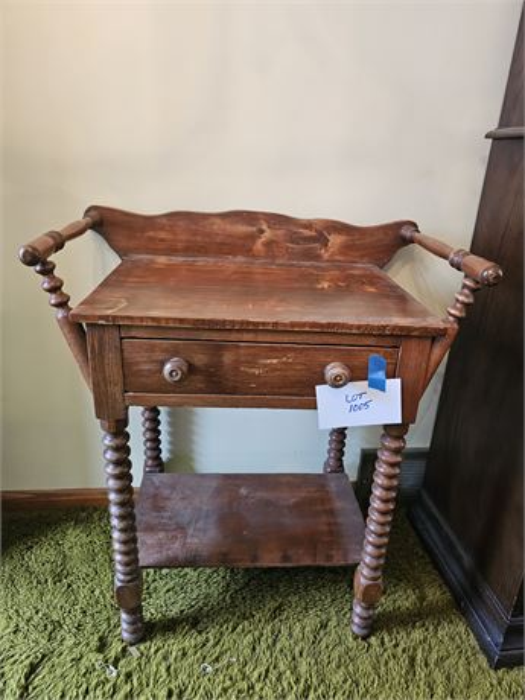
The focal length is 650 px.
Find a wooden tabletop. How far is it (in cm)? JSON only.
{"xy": [257, 299], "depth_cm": 100.1}
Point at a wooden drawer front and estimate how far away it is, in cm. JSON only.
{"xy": [241, 367], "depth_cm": 95.6}
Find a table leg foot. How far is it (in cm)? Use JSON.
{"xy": [124, 528], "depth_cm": 106.9}
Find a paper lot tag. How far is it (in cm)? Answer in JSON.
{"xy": [358, 405], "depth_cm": 97.1}
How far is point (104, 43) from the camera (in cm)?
111.3
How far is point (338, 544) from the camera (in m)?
1.210
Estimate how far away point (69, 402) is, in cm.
136.3
